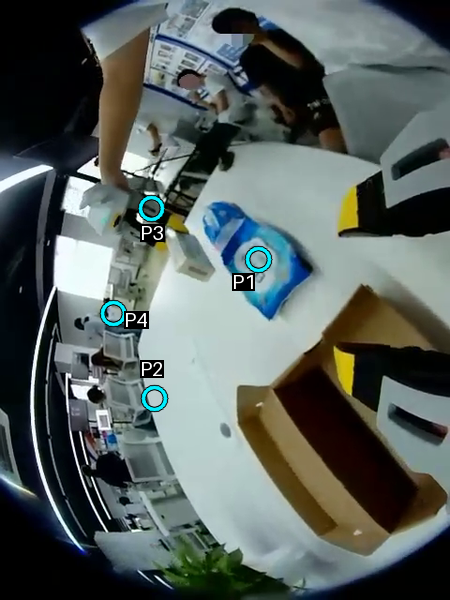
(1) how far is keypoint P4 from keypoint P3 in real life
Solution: 3881 mm
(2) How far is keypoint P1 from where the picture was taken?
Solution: 339 mm
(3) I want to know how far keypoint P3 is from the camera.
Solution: 295 mm
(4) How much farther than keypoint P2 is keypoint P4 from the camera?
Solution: 2502 mm
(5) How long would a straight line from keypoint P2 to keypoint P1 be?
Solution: 824 mm
